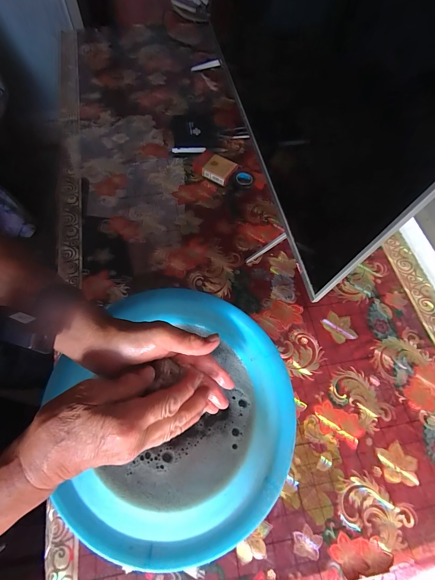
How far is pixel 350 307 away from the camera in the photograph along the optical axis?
0.52 m

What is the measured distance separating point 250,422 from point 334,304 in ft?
0.87

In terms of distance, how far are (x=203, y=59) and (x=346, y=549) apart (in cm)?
114.6

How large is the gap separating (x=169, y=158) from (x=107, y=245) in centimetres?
26.9

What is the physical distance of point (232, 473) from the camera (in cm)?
36.4

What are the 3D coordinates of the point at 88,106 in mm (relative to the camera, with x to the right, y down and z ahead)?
(-341, -485, 693)

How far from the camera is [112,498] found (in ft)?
1.08

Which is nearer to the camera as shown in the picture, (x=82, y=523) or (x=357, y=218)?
(x=82, y=523)

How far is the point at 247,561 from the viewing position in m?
0.35

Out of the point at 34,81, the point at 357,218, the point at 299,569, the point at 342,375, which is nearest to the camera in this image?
the point at 299,569

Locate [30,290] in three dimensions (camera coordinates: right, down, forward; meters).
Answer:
(-0.208, -0.001, 0.289)

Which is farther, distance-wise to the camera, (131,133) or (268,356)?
(131,133)

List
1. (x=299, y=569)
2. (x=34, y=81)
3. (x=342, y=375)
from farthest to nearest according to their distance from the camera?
(x=34, y=81) > (x=342, y=375) > (x=299, y=569)

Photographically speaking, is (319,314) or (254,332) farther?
(319,314)

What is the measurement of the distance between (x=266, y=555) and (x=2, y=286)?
1.529ft

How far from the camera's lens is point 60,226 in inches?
21.08

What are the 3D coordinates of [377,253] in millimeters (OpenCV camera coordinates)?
(322, -77, 576)

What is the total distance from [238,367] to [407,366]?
0.29 meters

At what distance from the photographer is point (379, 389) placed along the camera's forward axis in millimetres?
461

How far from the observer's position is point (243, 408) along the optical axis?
404mm

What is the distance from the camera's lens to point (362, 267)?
1.841 ft

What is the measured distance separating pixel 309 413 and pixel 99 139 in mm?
740

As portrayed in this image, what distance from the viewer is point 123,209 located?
1.872 feet
